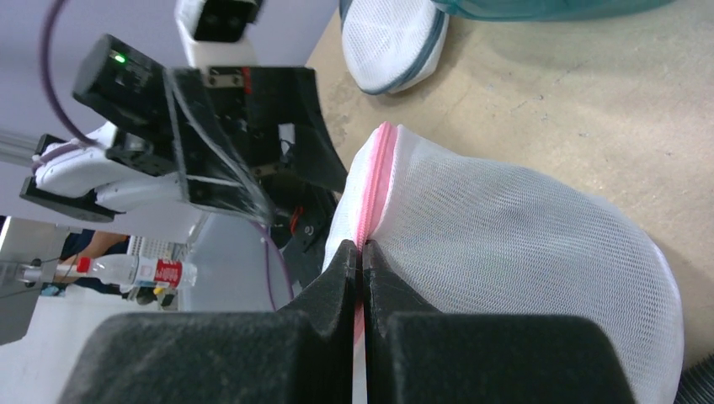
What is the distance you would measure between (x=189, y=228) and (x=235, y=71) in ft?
2.891

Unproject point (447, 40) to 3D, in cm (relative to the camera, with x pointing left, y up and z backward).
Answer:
(-9.4, 18.8, -40.8)

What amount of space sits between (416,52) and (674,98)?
23.2 centimetres

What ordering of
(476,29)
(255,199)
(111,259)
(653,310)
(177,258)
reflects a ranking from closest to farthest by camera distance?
1. (653,310)
2. (255,199)
3. (476,29)
4. (111,259)
5. (177,258)

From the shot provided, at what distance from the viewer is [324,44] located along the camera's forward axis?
648 millimetres

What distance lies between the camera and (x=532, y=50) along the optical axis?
1.056ft

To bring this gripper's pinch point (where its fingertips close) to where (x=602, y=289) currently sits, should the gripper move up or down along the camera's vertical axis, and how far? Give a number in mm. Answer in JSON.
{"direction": "down", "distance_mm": 20}

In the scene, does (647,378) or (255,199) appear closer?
(647,378)

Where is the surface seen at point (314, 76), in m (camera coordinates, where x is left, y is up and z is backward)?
(0.043, 0.116, -0.321)

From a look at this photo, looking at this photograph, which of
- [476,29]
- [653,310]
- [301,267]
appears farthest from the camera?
[301,267]

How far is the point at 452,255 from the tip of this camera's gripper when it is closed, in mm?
38

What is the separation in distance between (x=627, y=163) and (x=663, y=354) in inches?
5.45

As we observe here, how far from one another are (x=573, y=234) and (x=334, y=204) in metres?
0.367

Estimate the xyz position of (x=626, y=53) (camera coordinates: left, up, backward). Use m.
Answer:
(-0.190, 0.113, -0.262)

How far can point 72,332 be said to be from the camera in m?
2.421

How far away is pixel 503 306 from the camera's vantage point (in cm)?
14.6

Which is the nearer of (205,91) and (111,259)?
(205,91)

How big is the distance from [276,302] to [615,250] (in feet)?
1.571

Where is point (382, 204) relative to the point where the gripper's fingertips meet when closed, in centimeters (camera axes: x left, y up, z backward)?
(-0.9, 1.7, 0.0)

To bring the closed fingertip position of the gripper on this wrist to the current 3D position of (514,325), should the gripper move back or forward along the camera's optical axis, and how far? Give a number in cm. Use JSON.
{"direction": "back", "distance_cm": 11.6}

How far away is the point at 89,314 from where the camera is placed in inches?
99.13

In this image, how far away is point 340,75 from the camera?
0.574 metres

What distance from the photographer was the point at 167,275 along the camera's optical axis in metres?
0.814

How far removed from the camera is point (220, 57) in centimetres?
28.7

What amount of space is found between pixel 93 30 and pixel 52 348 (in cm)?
263.4

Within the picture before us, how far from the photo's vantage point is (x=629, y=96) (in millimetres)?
255
